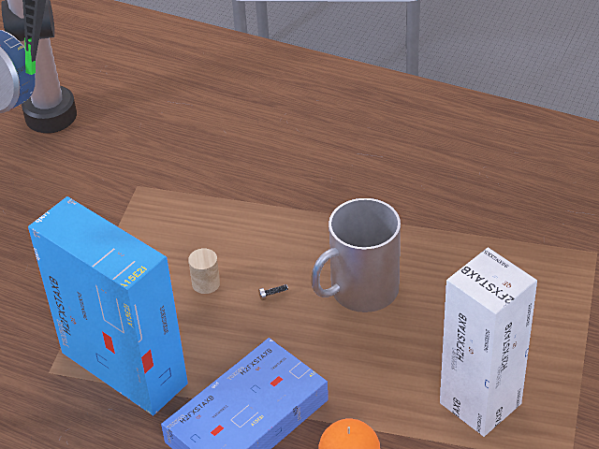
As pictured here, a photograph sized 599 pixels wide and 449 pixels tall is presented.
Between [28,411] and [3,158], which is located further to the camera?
[3,158]

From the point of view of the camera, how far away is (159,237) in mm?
1713

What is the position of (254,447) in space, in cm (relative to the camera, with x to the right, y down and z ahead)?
(-4.9, 24.3, 144.3)

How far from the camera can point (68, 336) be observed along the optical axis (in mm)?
1538

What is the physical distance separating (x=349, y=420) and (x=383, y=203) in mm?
284

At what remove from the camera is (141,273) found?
137.2 centimetres

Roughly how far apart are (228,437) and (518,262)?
1.476 feet

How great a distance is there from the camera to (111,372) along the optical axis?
1.518 m

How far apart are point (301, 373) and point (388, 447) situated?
0.128 m

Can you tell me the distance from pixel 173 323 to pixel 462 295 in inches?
12.83

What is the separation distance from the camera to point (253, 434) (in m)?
1.445

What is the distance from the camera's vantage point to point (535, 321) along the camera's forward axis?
5.209 feet

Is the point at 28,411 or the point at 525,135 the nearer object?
the point at 28,411

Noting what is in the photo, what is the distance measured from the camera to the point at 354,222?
161.0cm

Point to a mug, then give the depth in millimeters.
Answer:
(362, 267), 1552 millimeters

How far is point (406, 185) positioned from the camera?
1.761m

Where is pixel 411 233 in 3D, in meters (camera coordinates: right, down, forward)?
(0.144, 0.011, 1.699)
